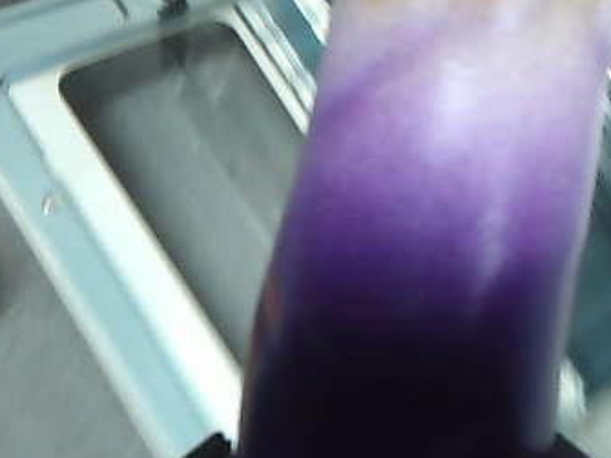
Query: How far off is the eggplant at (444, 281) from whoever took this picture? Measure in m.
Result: 0.082
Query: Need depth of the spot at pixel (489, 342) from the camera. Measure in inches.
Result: 3.3
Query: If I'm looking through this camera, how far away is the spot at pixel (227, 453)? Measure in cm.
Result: 11.3
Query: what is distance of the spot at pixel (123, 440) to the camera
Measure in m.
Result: 0.355
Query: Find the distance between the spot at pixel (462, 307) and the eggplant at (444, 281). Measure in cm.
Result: 0.3
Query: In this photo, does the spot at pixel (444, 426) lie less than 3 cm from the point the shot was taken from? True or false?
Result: false
